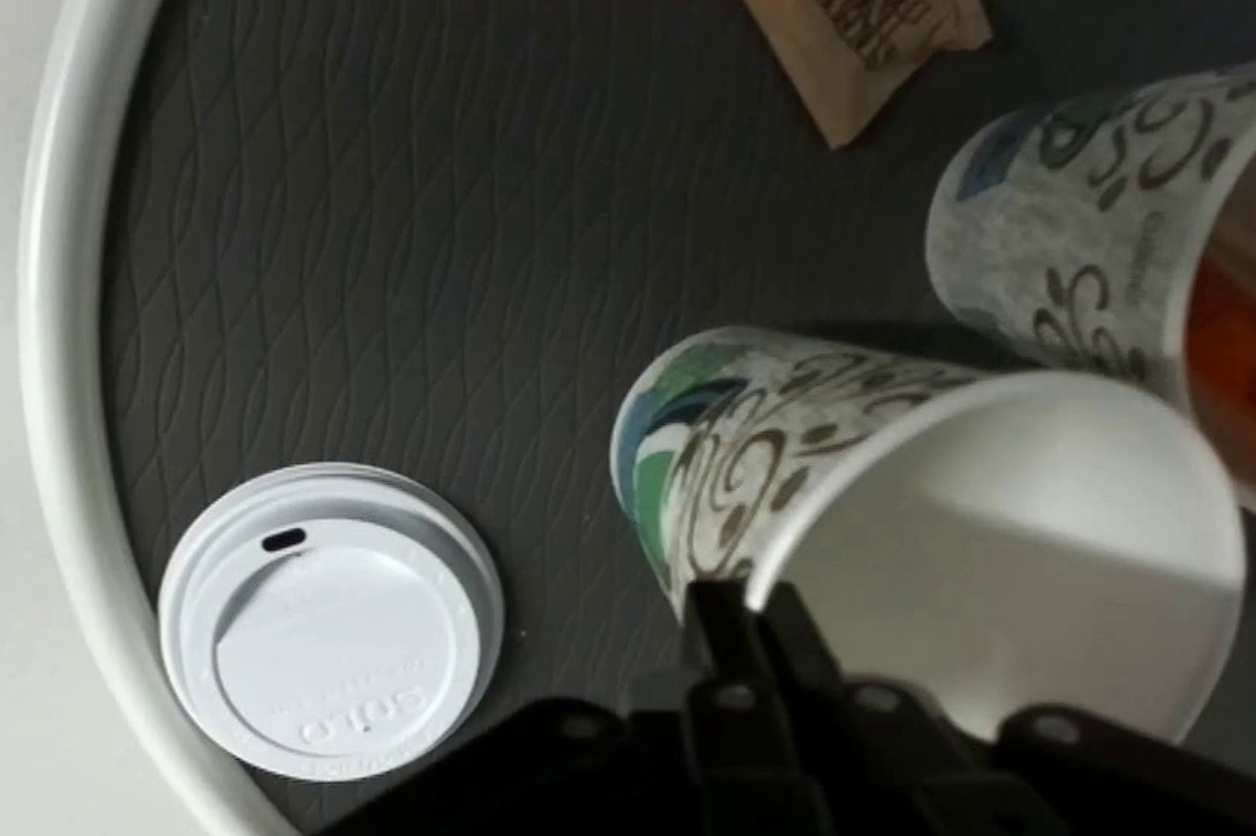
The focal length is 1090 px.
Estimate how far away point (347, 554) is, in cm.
27.9
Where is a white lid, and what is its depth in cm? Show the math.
Location: (331, 604)
Edges: (159, 621), (502, 621)
Apparent size = 502 - 159 = 343 px
Real size: about 9.0 cm
Depth = focal length * real size / apparent size = 1090 * 9.0 / 343 = 28.6 cm
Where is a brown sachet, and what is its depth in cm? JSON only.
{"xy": [853, 46], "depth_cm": 26.5}
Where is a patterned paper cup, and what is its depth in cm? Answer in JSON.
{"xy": [991, 515], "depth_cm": 20.5}
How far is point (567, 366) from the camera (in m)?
0.289
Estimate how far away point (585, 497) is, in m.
0.303
